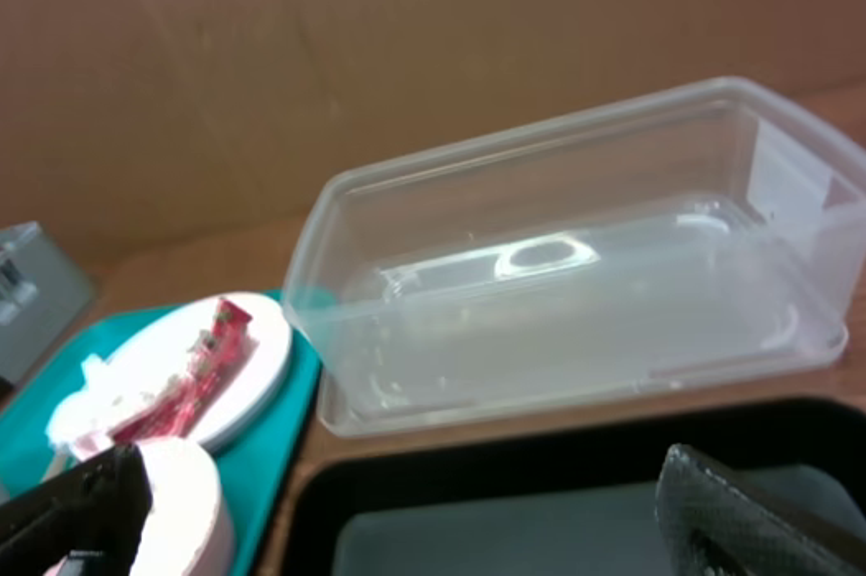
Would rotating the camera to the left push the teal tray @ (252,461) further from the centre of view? No
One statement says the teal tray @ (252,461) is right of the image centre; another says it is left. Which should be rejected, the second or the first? The first
